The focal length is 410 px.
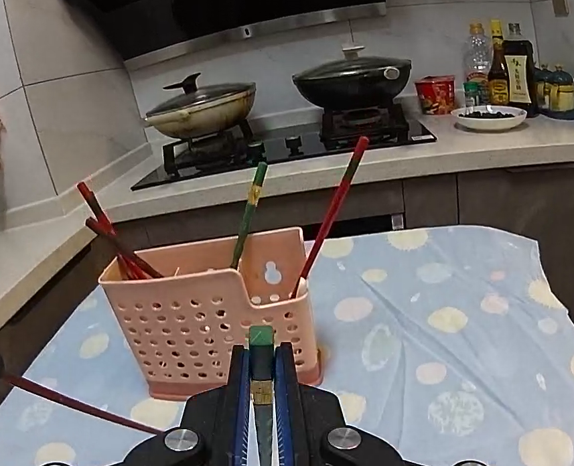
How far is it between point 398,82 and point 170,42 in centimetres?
75.3

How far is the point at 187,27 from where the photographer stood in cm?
120.1

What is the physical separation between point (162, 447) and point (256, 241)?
1.042 feet

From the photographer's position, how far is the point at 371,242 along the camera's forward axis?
630mm

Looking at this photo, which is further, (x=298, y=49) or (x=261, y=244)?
(x=298, y=49)

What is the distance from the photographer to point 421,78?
1.229 meters

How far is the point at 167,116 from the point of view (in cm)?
102.1

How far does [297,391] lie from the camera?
0.097 m

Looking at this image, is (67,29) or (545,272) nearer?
(545,272)

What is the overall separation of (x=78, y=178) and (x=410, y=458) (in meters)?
1.067

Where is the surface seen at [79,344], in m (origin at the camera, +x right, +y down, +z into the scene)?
(-0.287, 0.152, 0.510)

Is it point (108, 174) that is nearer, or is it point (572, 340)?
point (572, 340)

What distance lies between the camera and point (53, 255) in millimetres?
725

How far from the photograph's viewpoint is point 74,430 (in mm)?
363

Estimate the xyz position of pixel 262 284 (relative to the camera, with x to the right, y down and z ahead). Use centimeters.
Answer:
(-2.4, 5.1, 40.4)

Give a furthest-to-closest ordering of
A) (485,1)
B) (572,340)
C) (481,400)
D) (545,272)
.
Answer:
(485,1) > (545,272) > (572,340) > (481,400)

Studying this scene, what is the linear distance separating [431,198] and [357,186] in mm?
161

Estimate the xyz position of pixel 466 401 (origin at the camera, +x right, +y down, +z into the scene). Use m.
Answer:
(0.163, 0.148, 0.327)

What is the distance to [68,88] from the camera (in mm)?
1015

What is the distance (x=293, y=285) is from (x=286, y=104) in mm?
1079

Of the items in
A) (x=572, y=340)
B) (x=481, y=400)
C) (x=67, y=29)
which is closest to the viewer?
(x=481, y=400)

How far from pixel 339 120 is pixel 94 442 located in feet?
3.076

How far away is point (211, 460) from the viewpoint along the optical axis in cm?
7.2
